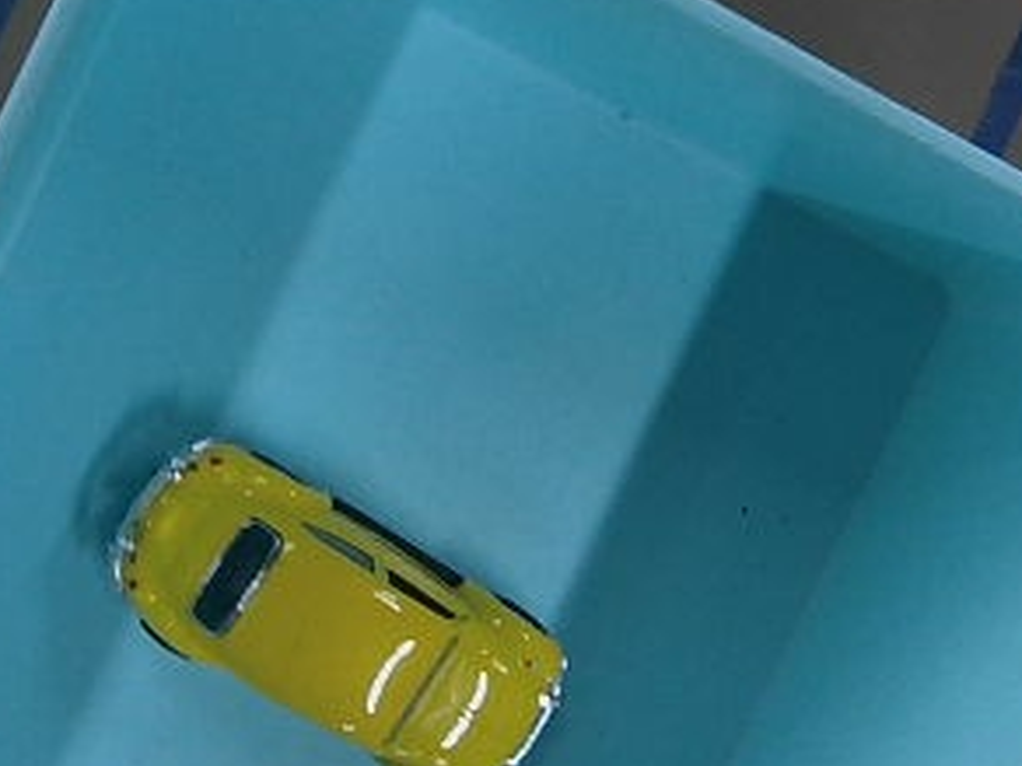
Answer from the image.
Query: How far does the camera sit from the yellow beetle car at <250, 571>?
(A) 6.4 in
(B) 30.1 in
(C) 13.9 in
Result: C
